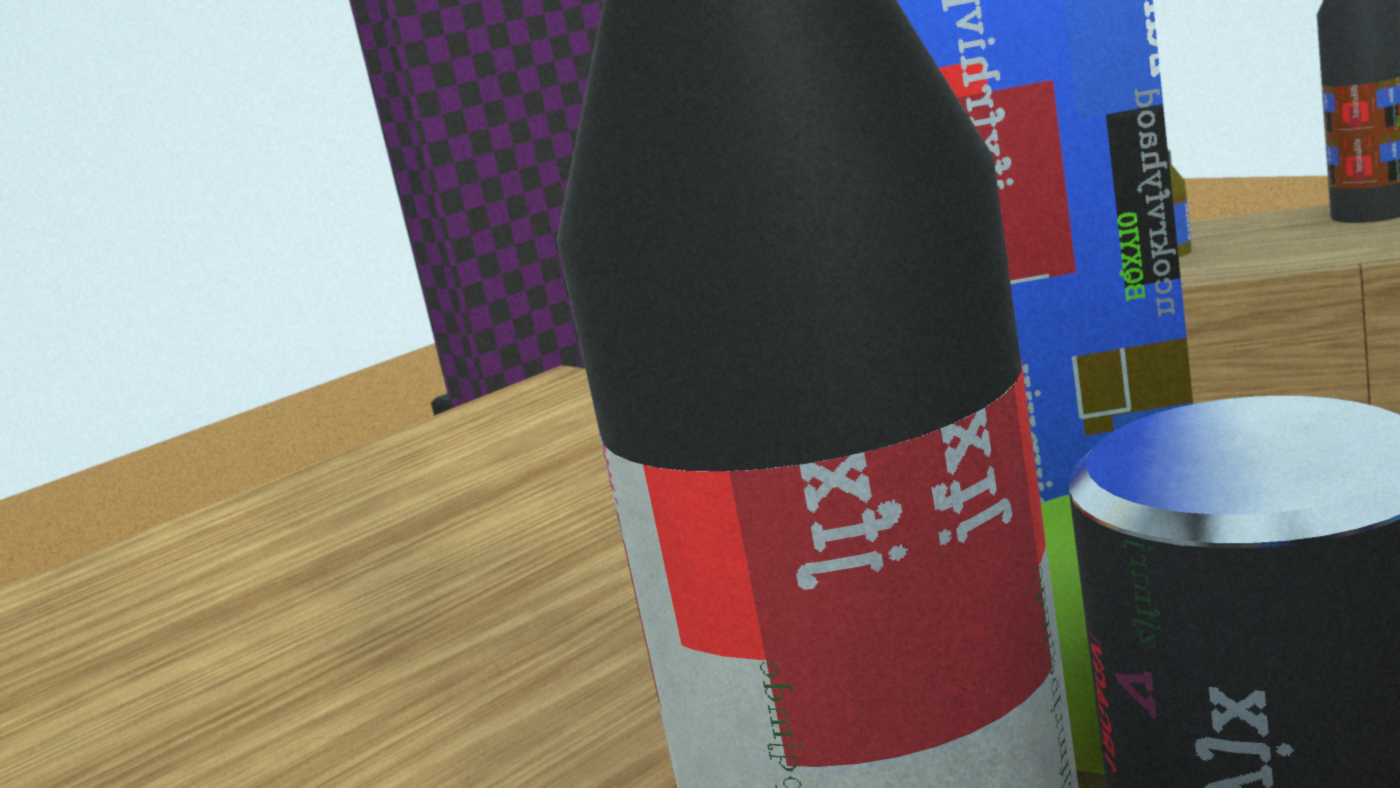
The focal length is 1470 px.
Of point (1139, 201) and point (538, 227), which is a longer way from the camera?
point (538, 227)
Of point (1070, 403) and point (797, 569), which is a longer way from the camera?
point (1070, 403)
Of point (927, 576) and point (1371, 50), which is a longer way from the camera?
point (1371, 50)
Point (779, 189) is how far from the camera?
21.9 cm
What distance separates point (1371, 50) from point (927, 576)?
157.8 cm
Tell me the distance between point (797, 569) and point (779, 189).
6.0 cm
